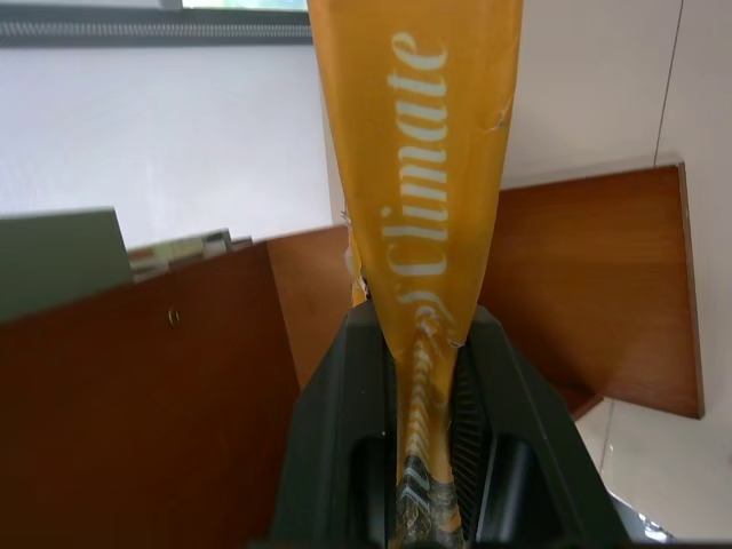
What is the depth value of the point at (x=698, y=379), in mm?

301 millimetres

Please compute the straight-line distance between the point at (x=671, y=419) and the point at (x=666, y=78). I need it in mm.

236 millimetres

How far does the camera sit from the point at (x=443, y=271), in mm?

63 millimetres

